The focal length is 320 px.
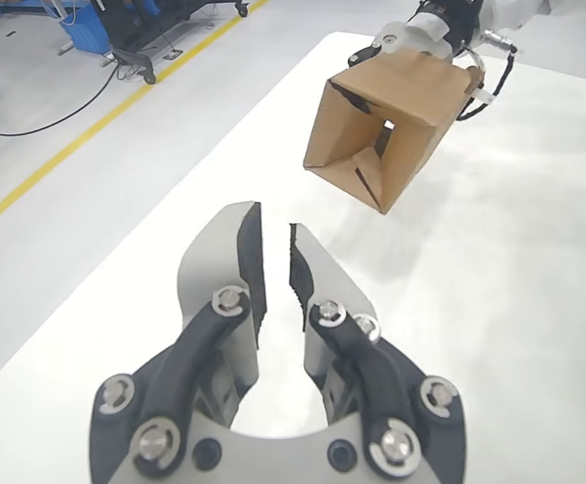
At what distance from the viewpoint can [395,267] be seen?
0.387 m

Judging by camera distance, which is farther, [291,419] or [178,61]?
[178,61]

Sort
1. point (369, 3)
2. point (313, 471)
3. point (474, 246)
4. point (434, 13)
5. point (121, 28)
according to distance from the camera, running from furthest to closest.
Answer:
point (369, 3), point (121, 28), point (474, 246), point (434, 13), point (313, 471)

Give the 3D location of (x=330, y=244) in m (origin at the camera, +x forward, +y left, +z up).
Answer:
(0.413, -0.048, -0.003)

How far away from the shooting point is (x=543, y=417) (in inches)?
11.51

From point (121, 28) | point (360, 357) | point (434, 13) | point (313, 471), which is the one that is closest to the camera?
point (313, 471)

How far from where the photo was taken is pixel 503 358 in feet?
1.061

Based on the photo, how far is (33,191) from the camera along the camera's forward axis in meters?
1.546

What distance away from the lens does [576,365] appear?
31.2 cm

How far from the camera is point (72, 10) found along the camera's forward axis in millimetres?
2634

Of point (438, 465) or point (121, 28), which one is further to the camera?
point (121, 28)

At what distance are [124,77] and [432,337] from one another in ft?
8.102

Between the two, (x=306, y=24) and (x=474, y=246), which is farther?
(x=306, y=24)

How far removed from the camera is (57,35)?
9.203 feet

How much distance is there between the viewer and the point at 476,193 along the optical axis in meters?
0.432

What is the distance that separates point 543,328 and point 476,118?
1.112 feet

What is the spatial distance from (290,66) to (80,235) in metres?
1.432

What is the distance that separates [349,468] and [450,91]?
0.254 m

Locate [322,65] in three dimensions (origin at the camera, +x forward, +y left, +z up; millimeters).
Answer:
(636, -62, 363)

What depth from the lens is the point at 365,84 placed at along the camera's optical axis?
0.222 metres

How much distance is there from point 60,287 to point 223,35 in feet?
6.422

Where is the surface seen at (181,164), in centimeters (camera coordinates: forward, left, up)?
(147.3, 53.2, 36.9)

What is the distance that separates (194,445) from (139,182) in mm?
1596
